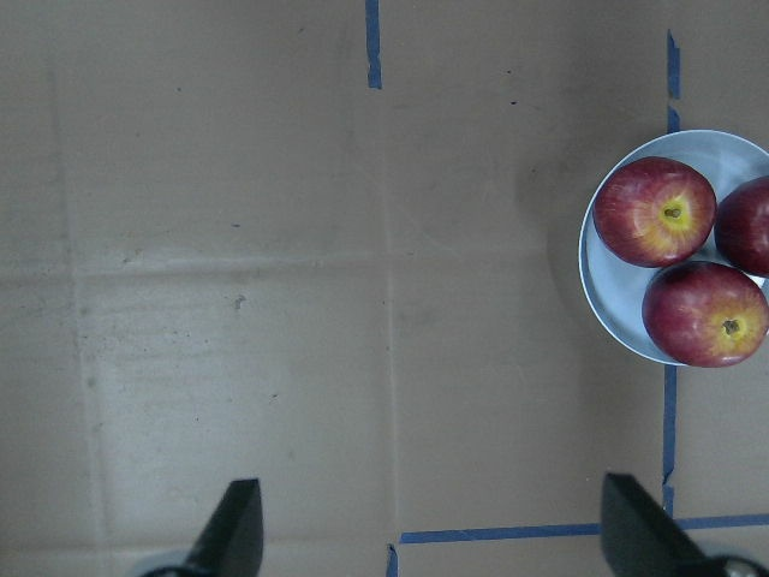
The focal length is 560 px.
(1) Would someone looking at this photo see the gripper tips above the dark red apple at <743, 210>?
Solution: no
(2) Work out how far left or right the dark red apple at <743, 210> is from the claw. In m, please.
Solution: 0.242 to the right
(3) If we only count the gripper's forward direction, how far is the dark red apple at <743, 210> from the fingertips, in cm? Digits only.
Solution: 24.5
